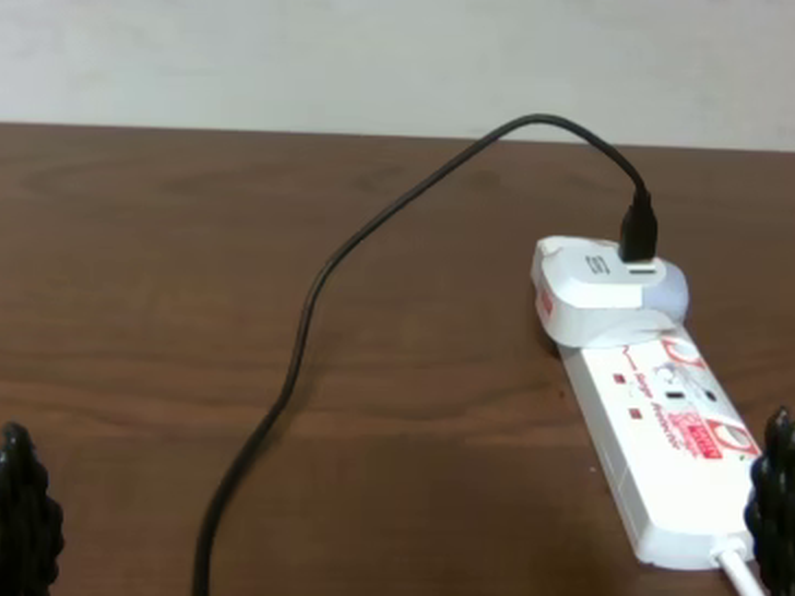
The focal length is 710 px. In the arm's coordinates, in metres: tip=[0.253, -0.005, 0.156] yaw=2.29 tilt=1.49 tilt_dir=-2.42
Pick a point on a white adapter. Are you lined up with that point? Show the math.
White adapter: at (603, 282)
Going straight down, the gripper lands: below the picture
Error right in the picture ≈ 0.103 m
Error up in the picture ≈ 0.217 m
Picture right, in the arm's axes = (cos(yaw), sin(yaw)) = (cos(2.29), sin(2.29)) = (-0.659, 0.752)
Picture up, in the arm's axes = (-sin(yaw), cos(yaw)) = (-0.752, -0.659)
Move = error right × picture right + error up × picture up = 0.103 × (-0.659, 0.752) + 0.217 × (-0.752, -0.659) = (-0.231, -0.066) m
New position = tip + move = (0.253, -0.005) + (-0.231, -0.066) = (0.022, -0.071) m
Distance to move = √((-0.231)² + (-0.066)²) = 0.240 m
Lined up (within 0.02 m)? 0.240 ≥ 0.02, so no
